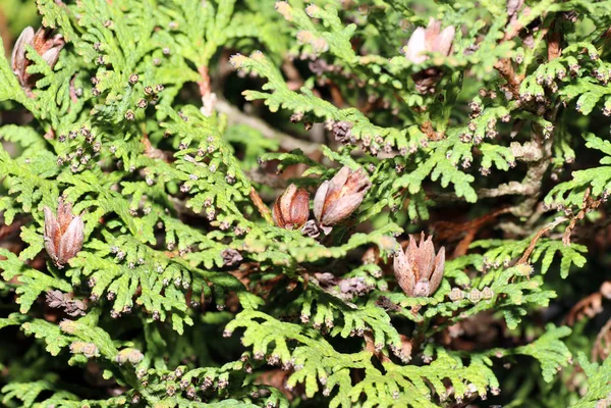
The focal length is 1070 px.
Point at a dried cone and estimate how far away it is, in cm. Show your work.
Pixel: (429, 45)
Edges: (420, 92), (436, 20)
Span in the image = √((436 - 420)² + (92 - 20)²) = 74 px
True span ≈ 1.1 cm
Depth = focal length × true span / span in the image = 1070 × 1.1 / 74 = 15.9 cm
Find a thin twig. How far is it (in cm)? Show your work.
Pixel: (538, 237)
Edges: (515, 263), (560, 216)
Span in the image = √((560 - 515)² + (263 - 216)²) = 65 px
True span ≈ 1.1 cm
Depth = focal length × true span / span in the image = 1070 × 1.1 / 65 = 18.1 cm
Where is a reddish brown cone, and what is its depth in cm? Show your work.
Pixel: (62, 234)
Edges: (62, 199), (62, 266)
Span in the image = 266 - 199 = 67 px
True span ≈ 1.1 cm
Depth = focal length × true span / span in the image = 1070 × 1.1 / 67 = 17.6 cm
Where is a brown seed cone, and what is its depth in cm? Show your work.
Pixel: (339, 197)
Edges: (318, 222), (363, 169)
Span in the image = √((363 - 318)² + (222 - 169)²) = 70 px
True span ≈ 1.1 cm
Depth = focal length × true span / span in the image = 1070 × 1.1 / 70 = 16.8 cm
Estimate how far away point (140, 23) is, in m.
0.196
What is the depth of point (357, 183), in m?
0.170
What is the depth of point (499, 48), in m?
0.157
